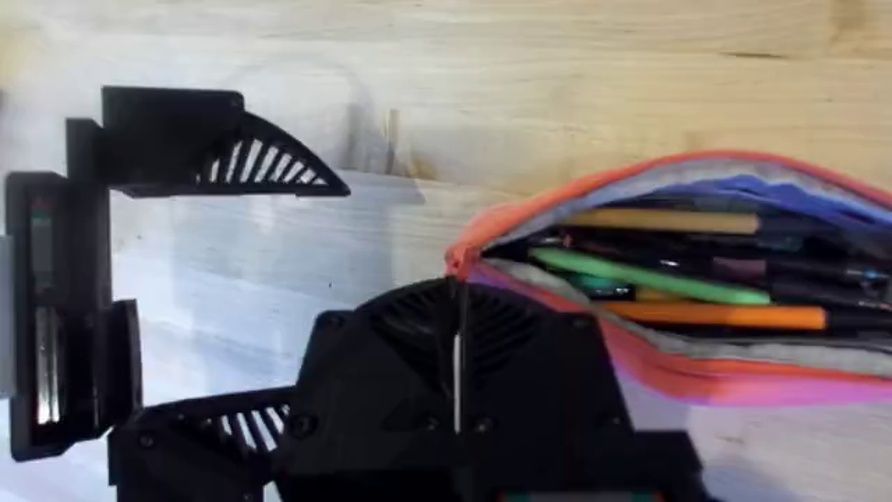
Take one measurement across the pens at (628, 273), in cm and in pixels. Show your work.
Physical span ≈ 11.3 cm
Edges: (531, 254), (769, 303)
Span in the image = √((769 − 531)² + (303 − 254)²) = 243 px
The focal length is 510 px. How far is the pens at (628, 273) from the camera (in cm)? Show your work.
Depth = focal length × physical span / span in the image = 510 × 11.3 / 243 = 23.7 cm
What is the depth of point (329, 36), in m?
0.37
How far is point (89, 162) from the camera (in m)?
0.19
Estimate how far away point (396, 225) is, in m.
0.34
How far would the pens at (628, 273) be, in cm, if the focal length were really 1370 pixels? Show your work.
Depth = focal length × physical span / span in the image = 1370 × 11.3 / 243 = 63.7 cm
